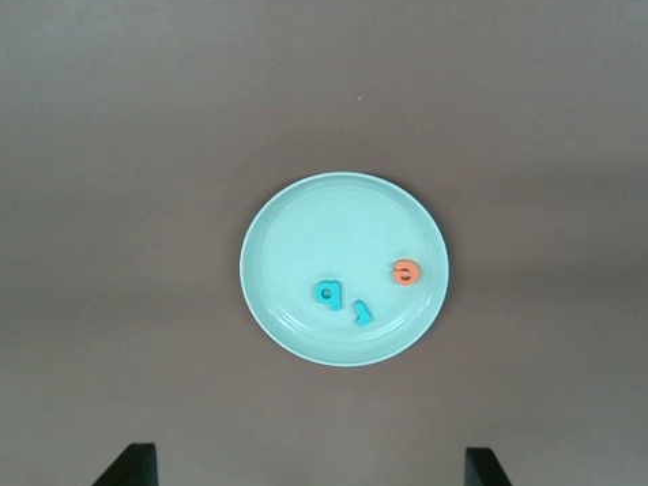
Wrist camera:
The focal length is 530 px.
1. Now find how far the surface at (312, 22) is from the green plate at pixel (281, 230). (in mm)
About 186 millimeters.
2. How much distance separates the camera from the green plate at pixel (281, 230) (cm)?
About 51.0 centimeters.
